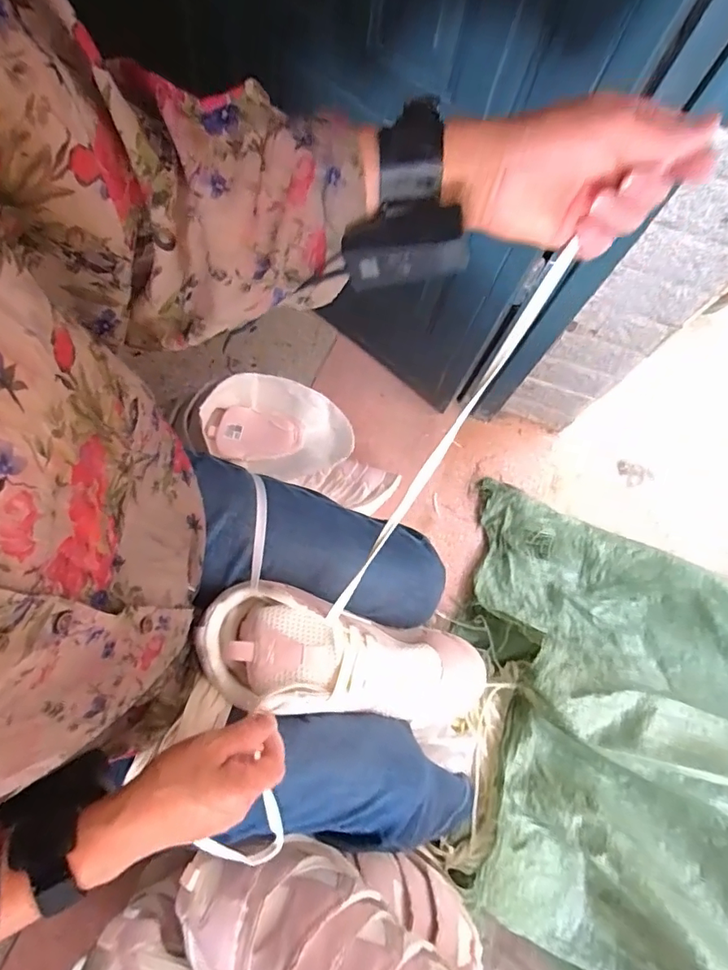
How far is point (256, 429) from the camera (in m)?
0.643
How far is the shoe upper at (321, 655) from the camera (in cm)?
44.6
